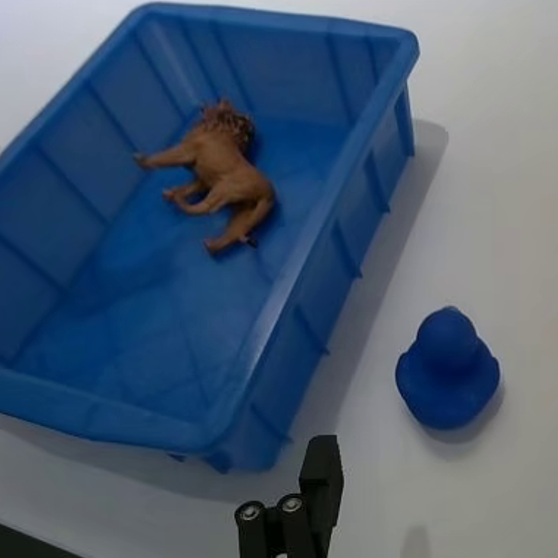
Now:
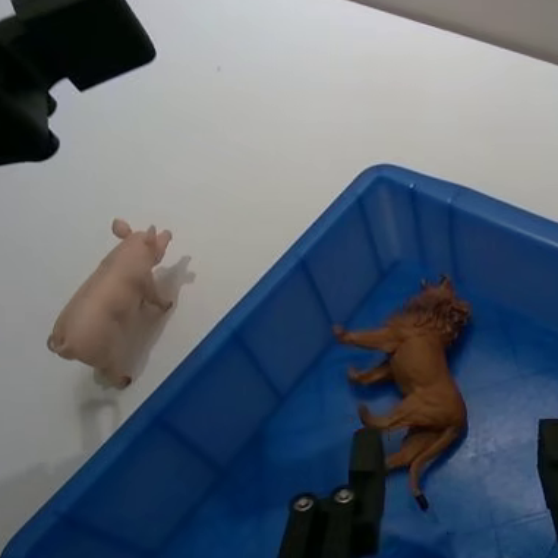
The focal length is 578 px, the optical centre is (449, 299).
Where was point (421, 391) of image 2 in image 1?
[227, 177]
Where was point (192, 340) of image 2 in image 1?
hidden
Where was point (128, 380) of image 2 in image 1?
out of view
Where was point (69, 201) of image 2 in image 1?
out of view
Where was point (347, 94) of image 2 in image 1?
out of view
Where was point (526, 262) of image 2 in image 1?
[289, 59]
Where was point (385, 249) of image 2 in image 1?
[177, 91]
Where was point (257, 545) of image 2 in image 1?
[107, 331]
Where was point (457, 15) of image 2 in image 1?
out of view
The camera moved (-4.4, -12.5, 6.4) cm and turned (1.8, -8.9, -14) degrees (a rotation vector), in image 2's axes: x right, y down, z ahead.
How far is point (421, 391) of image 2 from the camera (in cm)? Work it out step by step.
In image 1: (227, 177)
Lens distortion: small
Corrected for the turn = (227, 177) rotated by (-1.8, 8.9, 14) degrees = (357, 163)
Shift in y = 163 - 391 = -228 px
Pixels from centre = 163 - 299 = -136 px
Depth = (focal length * move down - pixels from centre * move ahead) / shift = (578 * (-12.5) - (-136) * 6.4) / (-228) = (-7225 - (-870.4)) / (-228) = -6354.6 / (-228) = 27.9 cm
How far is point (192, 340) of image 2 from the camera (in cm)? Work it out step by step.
In image 1: hidden, so can't triangulate
Depth by eye ~ 34.7 cm
